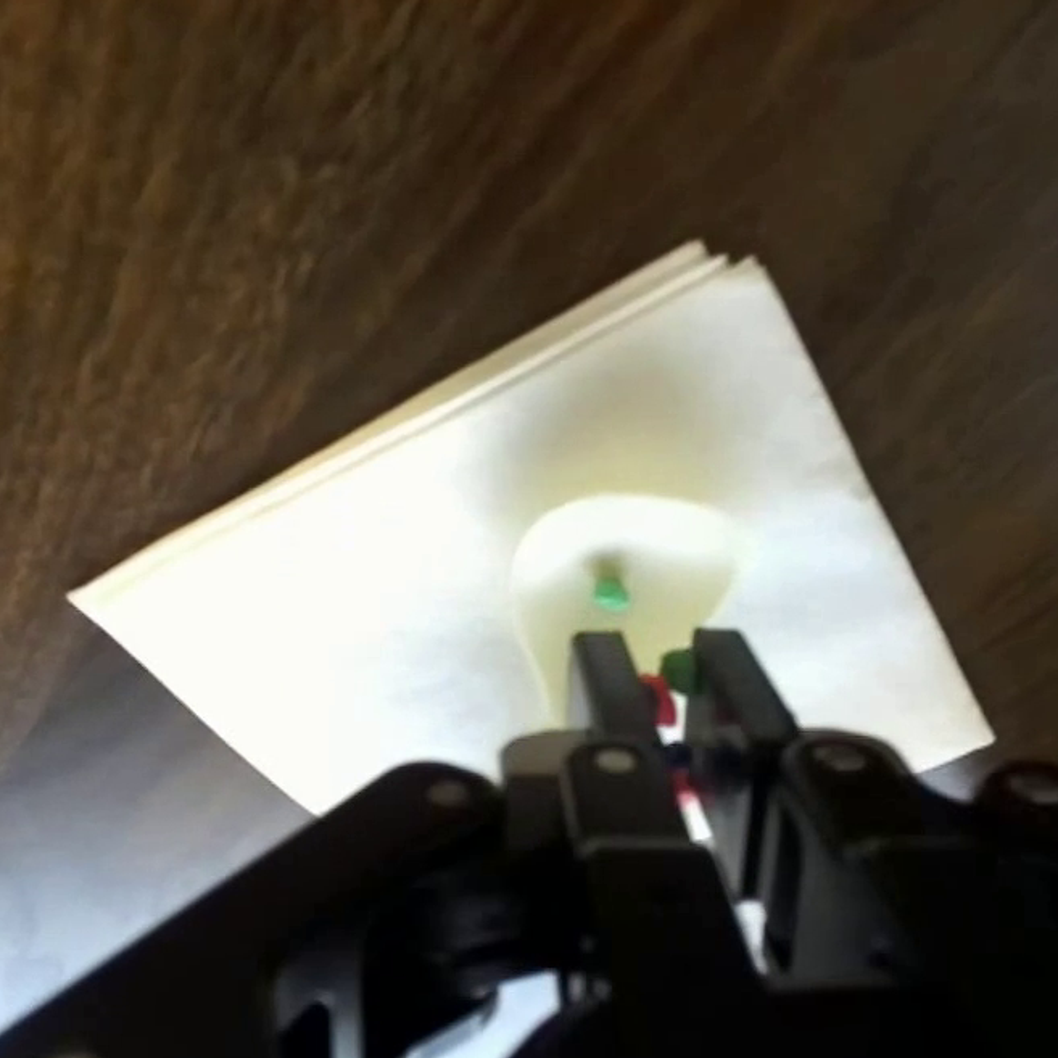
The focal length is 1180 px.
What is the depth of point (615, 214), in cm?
15.8
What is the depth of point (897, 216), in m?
0.159
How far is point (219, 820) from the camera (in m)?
0.250
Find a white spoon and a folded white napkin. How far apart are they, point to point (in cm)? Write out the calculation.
White spoon: pixel (633, 529), depth ~ 19.3 cm
Folded white napkin: pixel (351, 644), depth ~ 21.3 cm
Gap in the image plane ~ 5.2 cm
Depth gap = 21.3 - 19.3 = 2.0 cm
Distance = sqrt(gap in the image plane**2 + depth gap**2) = sqrt(5.2**2 + 2.0**2) = 5.6 cm
